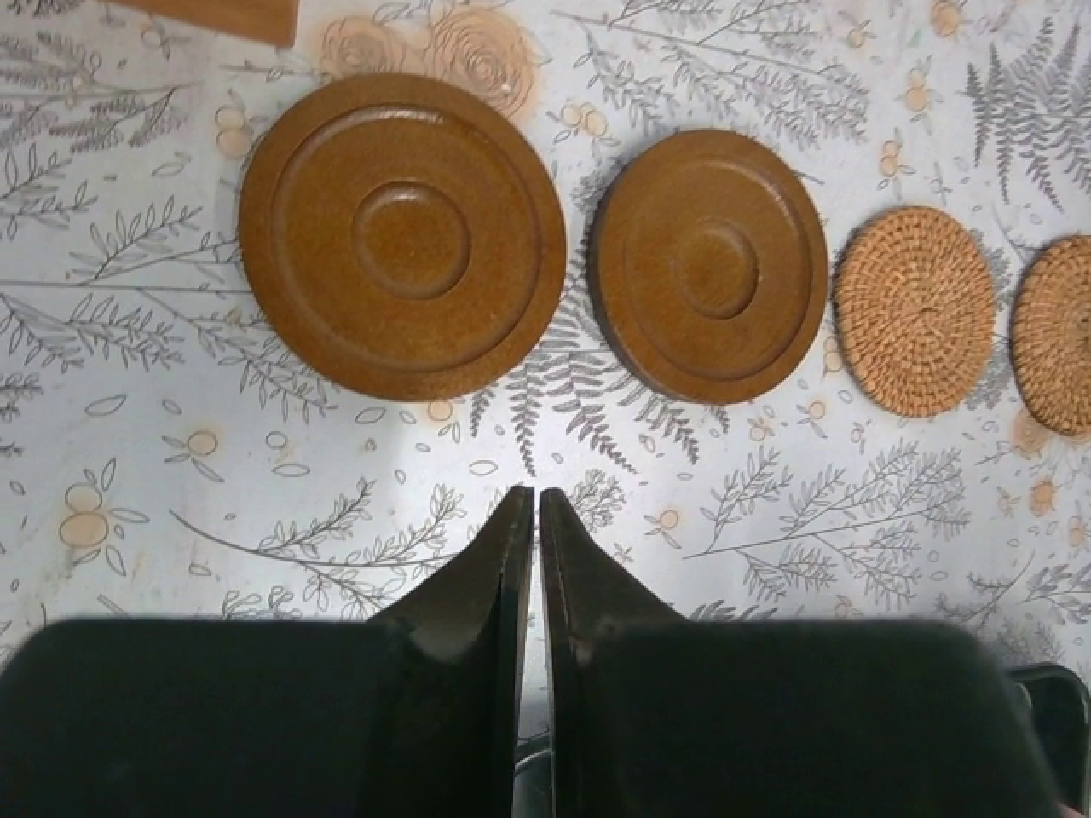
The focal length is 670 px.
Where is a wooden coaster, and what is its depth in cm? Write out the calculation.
Location: (403, 229)
Edge pixels: (403, 75), (403, 399)
Apparent size = 399 - 75 = 324 px
True size ≈ 10.7 cm
Depth = focal length · true size / apparent size = 670 · 10.7 / 324 = 22.1 cm
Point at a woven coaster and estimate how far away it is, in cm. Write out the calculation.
Location: (914, 285)
Edge pixels: (915, 208), (915, 414)
Apparent size = 414 - 208 = 206 px
True size ≈ 9.6 cm
Depth = focal length · true size / apparent size = 670 · 9.6 / 206 = 31.2 cm
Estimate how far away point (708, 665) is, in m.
0.032
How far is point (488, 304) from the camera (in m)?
0.232
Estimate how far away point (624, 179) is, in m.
0.248
